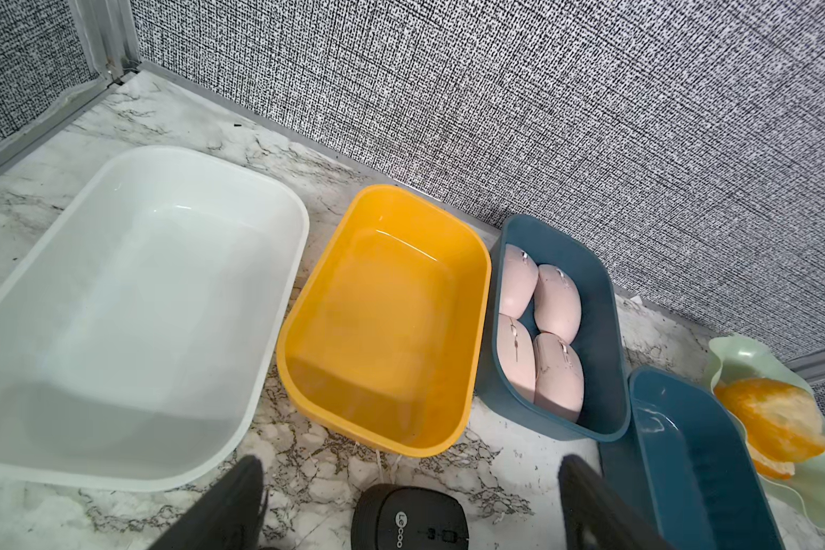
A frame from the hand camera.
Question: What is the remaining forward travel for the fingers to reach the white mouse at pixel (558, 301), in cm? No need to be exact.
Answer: 31

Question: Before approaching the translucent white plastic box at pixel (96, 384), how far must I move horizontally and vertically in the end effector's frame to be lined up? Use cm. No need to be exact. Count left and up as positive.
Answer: (+22, -10)

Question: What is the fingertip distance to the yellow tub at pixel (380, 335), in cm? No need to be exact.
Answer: 27

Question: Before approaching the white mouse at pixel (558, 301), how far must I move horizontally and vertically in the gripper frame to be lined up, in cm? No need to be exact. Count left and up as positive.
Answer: (-19, -14)

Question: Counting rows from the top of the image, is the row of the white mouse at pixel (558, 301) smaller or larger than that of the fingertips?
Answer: smaller

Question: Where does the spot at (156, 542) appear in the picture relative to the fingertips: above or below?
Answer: below

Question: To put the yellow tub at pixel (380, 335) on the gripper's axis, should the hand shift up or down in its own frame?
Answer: down

